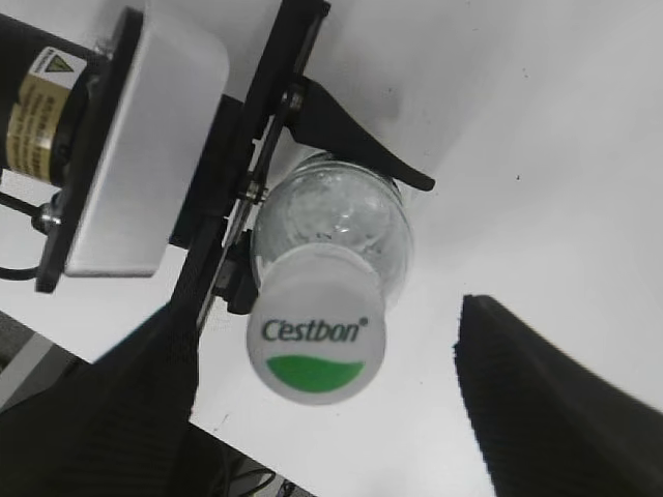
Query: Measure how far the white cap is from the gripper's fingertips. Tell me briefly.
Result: Around 1.0cm, I'd say.
